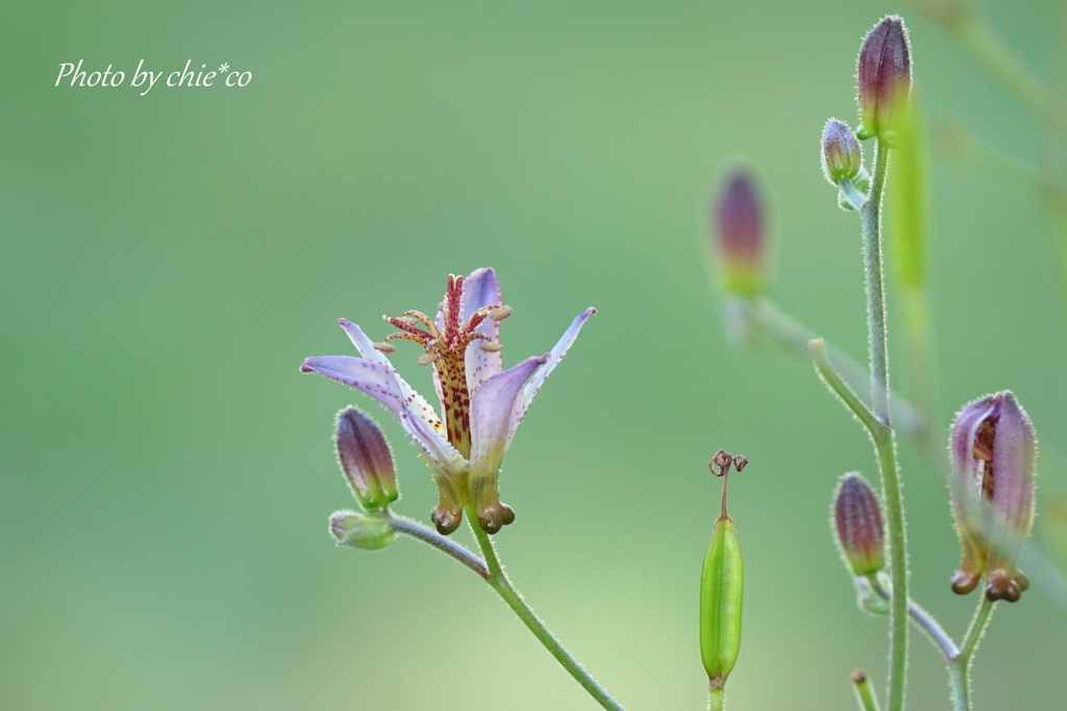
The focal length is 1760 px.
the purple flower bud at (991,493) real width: 0.009 m.
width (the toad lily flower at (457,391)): 0.037 m.
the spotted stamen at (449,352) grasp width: 0.016 m.
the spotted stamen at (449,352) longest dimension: 0.024 m.
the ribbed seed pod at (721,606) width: 0.004 m.
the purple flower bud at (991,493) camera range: 0.203 m.
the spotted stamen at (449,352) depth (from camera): 0.238 m.
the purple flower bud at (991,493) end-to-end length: 0.023 m.
